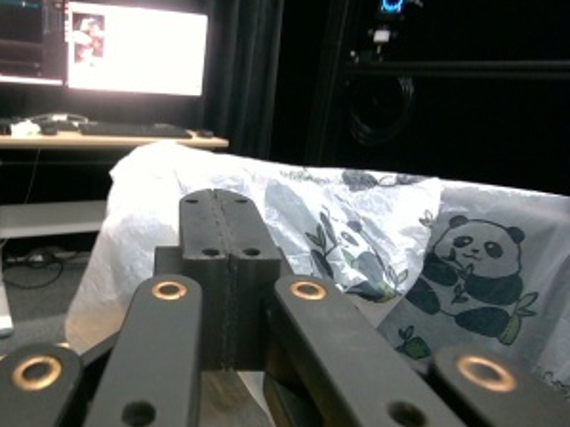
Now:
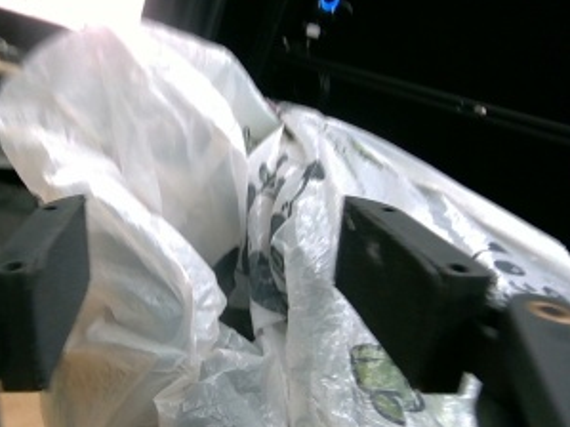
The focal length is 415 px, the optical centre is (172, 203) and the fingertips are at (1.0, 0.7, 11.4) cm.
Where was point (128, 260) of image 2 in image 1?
[125, 279]
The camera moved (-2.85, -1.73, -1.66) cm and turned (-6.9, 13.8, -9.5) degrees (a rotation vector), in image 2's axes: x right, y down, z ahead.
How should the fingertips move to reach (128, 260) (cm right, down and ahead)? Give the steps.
Same point in image 1: (125, 279)
Lens distortion: small
With the camera's turn undone = (125, 279) rotated by (6.9, -13.8, 9.5) degrees = (12, 214)
Disparity in x = 12 - 128 = -116 px
Pixels from centre = 12 - 172 = -160 px
Depth = (focal length · move right - pixels from centre · move ahead) / disparity = (415 · (-2.85) - (-160) · (-1.66)) / (-116) = (-1182.75 - 265.6) / (-116) = -1448.35 / (-116) = 12.5 cm
Right of the camera = (x - centre x) · depth / focal length = (128 - 172) · 12.5 / 415 = -1.3 cm
Down from the camera = (y - centre y) · depth / focal length = (260 - 203) · 12.5 / 415 = 1.7 cm
From the fingertips = (right, down, depth) - fingertips = (-1.3, 1.7, 12.5) - (1.0, 0.7, 11.4) = (-2.3, 1.0, 1.1) cm
Would closing now pinch that exact spot? maybe
